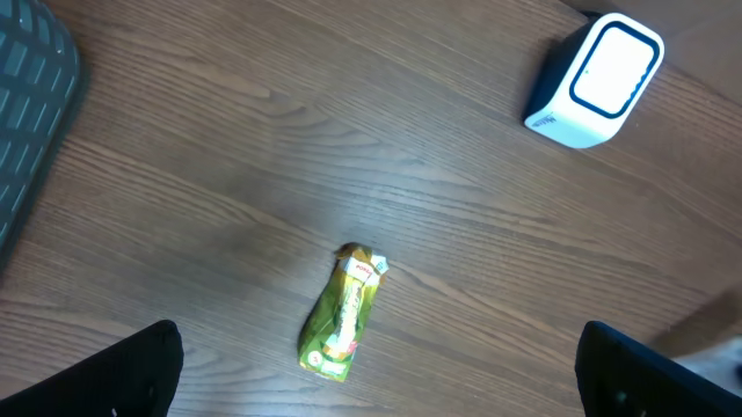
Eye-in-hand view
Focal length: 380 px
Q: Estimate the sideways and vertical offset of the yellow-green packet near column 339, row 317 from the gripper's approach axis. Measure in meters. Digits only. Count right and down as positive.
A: -0.035, 0.191
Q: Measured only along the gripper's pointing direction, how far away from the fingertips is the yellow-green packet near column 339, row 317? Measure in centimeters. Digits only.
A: 22.1
